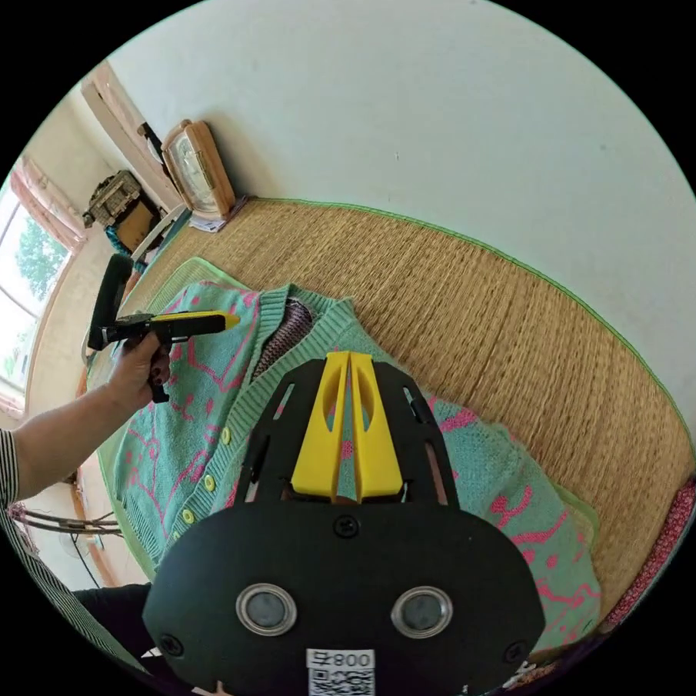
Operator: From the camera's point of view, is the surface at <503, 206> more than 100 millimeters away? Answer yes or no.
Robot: yes
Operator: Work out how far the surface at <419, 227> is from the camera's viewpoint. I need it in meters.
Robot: approximately 0.309 meters
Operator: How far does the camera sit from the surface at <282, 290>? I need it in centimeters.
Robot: approximately 29.2 centimeters
